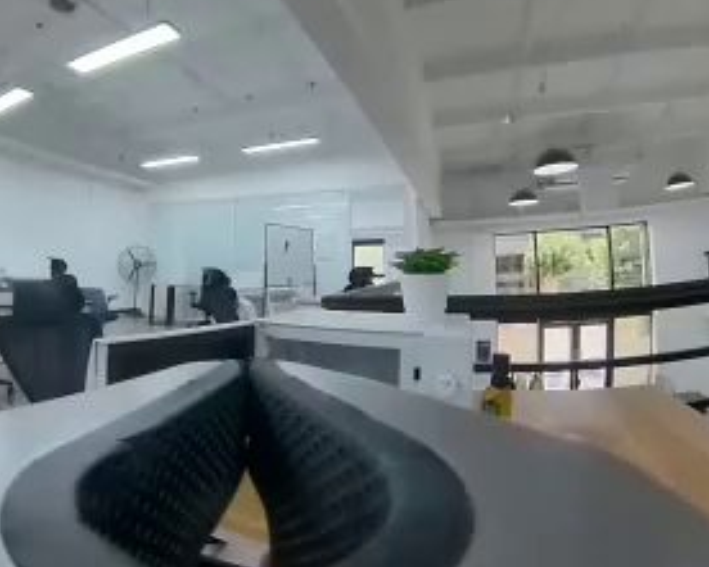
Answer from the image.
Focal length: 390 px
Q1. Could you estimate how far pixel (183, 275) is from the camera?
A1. 6.75m, roughly.

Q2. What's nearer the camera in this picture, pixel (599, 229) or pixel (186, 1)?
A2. Pixel (186, 1), by the look of it.

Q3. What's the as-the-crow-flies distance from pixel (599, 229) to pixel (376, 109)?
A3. Close to 6.71m.

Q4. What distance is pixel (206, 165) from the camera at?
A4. 6.70m from the camera.

